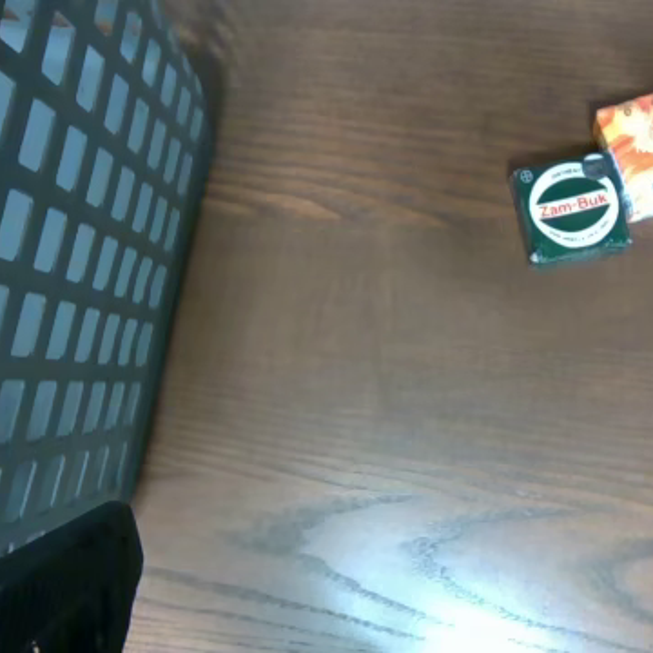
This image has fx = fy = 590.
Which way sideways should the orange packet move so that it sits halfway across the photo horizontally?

left

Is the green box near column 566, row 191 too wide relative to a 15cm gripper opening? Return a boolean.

false

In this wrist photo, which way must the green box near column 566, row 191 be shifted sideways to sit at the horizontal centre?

left

